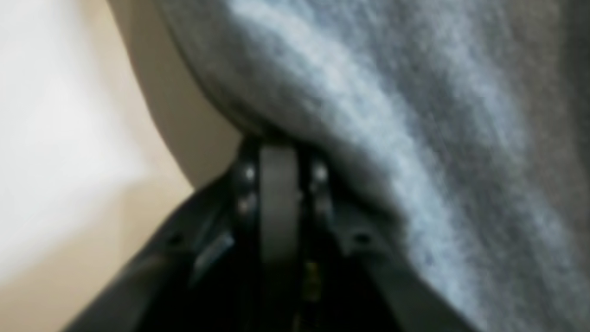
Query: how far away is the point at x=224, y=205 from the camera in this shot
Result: Roughly 0.098m
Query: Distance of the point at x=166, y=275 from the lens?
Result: Roughly 0.076m
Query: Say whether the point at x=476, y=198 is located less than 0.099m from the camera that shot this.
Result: No
